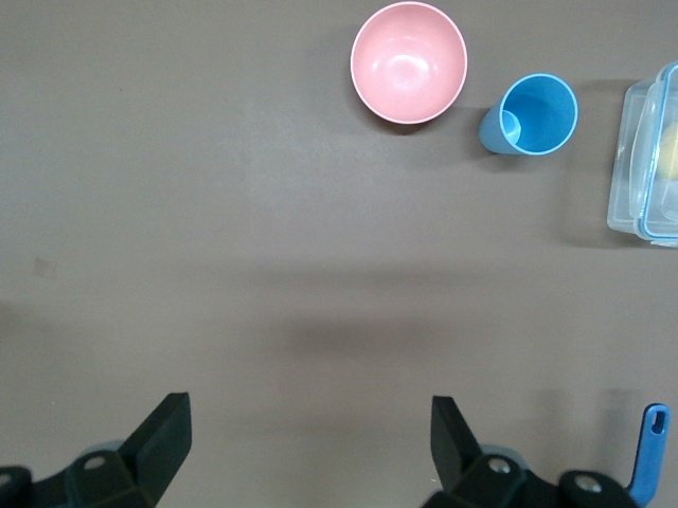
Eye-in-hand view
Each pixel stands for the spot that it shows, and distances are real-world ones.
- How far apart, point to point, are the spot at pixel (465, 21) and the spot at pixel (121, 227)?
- 520mm.
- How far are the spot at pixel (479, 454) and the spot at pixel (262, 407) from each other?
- 514mm.
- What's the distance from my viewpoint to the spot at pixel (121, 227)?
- 544mm.
